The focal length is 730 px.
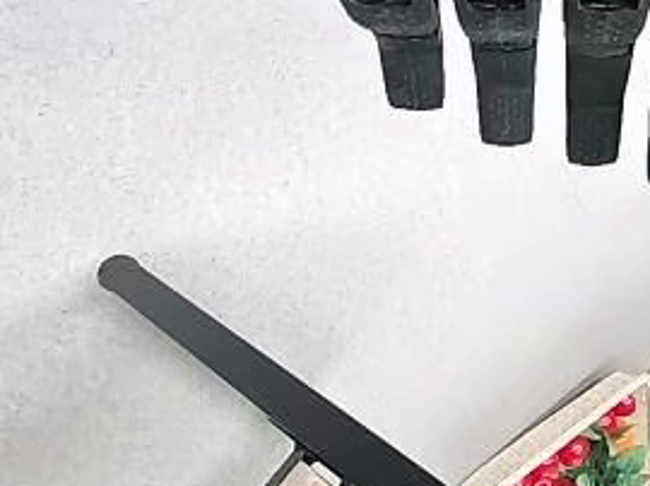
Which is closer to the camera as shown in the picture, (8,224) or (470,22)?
(470,22)

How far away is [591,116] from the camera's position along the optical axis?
140 millimetres

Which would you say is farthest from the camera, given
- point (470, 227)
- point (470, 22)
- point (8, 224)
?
point (470, 227)

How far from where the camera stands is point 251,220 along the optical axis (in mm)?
741

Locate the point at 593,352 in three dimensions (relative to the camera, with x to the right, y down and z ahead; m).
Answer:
(0.446, 0.189, 1.182)

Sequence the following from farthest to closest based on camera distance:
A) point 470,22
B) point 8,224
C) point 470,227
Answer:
point 470,227, point 8,224, point 470,22

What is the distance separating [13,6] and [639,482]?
1.031m

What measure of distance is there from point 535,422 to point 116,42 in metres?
0.826

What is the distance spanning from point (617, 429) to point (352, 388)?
0.501 metres

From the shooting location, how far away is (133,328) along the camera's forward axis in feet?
2.332

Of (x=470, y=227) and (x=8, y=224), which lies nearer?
(x=8, y=224)

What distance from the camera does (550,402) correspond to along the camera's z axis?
114.4cm

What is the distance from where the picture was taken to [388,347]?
898mm

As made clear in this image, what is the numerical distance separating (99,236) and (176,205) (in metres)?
0.064

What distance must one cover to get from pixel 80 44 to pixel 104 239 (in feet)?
0.513

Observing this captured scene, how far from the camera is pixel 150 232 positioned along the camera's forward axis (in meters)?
0.691

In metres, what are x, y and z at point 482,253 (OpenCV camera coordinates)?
(0.203, 0.015, 0.944)

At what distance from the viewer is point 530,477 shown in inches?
41.38

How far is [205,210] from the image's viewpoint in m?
0.714

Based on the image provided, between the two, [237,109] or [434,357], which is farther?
[434,357]

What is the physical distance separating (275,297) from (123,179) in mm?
196

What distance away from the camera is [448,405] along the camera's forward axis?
3.267 feet

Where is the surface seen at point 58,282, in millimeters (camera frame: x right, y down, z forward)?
(-197, 29, 663)
